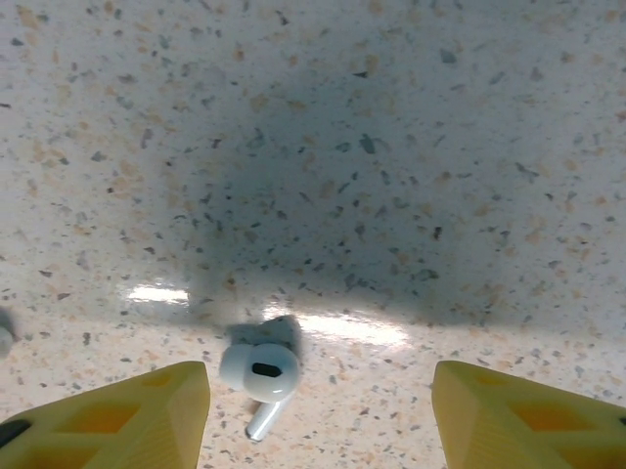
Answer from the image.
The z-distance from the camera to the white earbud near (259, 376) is 9.9 cm.
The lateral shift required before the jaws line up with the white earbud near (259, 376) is 1.6 cm to the left.
